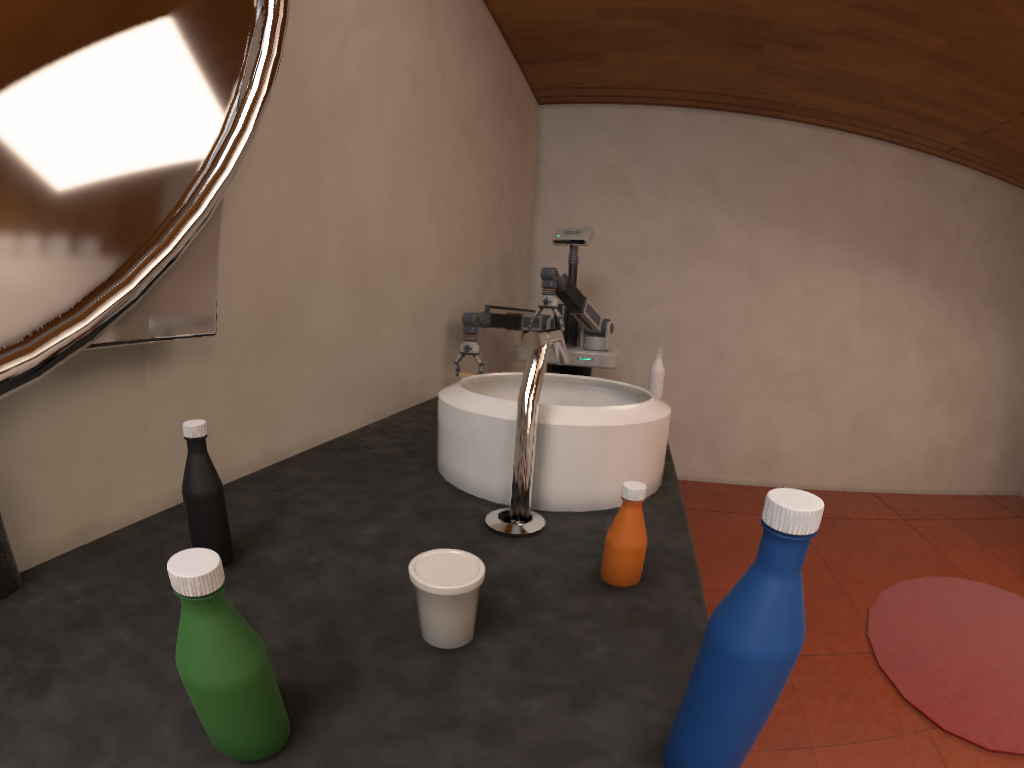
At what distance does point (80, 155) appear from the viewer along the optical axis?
0.380 meters

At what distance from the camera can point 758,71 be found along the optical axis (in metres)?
2.251

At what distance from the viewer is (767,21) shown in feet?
5.581

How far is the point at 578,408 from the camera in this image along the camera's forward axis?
820 millimetres

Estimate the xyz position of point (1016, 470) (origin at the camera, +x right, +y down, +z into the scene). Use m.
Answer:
(4.940, 0.847, 2.538)

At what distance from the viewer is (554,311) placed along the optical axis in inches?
81.09

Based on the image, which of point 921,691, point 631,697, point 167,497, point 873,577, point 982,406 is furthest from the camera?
point 982,406

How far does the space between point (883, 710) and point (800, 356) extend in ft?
8.826

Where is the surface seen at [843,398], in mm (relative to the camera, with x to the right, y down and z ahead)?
(2635, 115, 3042)

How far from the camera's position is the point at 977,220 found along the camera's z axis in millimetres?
2427

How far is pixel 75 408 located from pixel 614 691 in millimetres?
859

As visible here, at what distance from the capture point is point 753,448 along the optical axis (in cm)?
329.4

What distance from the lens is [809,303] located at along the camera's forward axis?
3.028 metres

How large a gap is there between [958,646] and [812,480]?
2.155m

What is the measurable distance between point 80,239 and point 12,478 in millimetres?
375

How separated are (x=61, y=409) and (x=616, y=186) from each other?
354.6 centimetres

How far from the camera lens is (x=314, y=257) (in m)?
1.120

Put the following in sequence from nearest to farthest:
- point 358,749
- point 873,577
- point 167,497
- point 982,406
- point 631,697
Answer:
point 358,749 < point 631,697 < point 167,497 < point 873,577 < point 982,406

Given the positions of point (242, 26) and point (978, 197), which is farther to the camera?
point (978, 197)

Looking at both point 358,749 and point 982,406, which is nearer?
point 358,749

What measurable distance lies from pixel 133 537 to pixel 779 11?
3.131 m

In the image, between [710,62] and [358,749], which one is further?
[710,62]

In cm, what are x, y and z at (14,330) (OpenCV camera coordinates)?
(-62.1, -6.7, 33.6)
